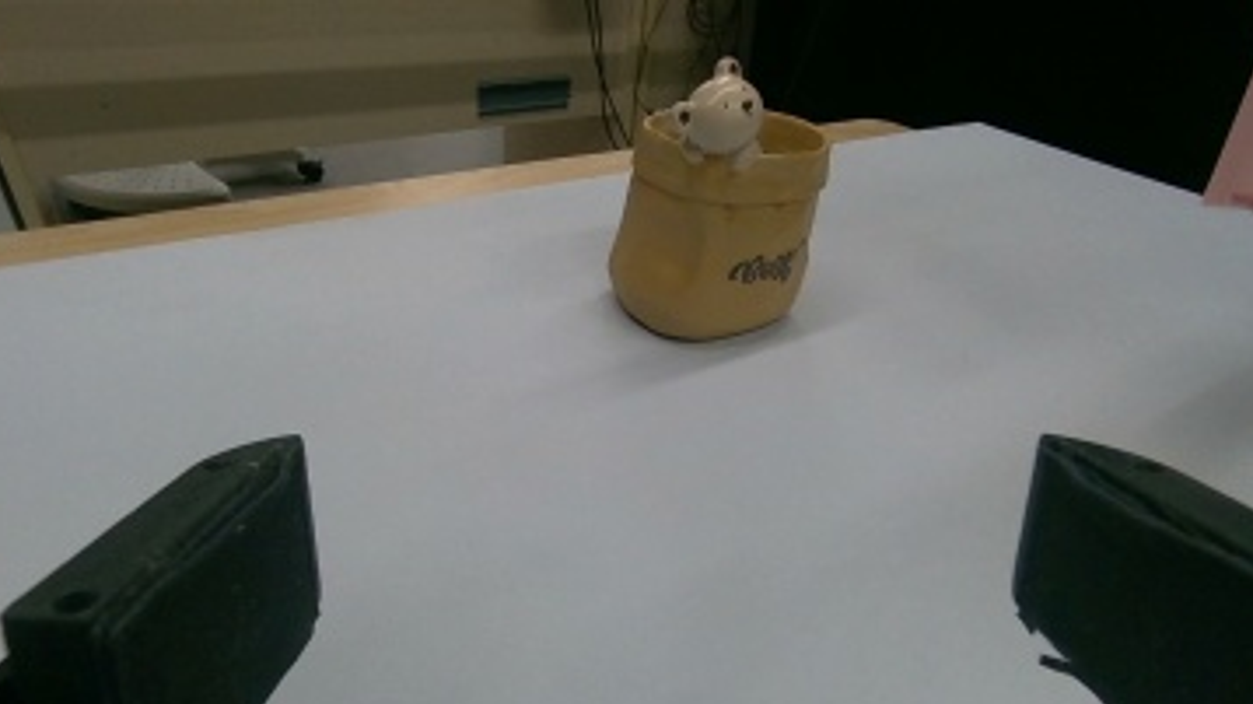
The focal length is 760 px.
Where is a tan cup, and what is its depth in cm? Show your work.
Location: (708, 264)
Edge pixels: (626, 203), (807, 243)
Span in pixels = sqrt((807 - 626)^2 + (243 - 203)^2) = 185 px
Physical span ≈ 7.6 cm
Depth = focal length * physical span / span in pixels = 760 * 7.6 / 185 = 31.2 cm
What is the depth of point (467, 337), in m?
0.311
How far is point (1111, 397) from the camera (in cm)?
30.6
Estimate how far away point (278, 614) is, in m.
0.081
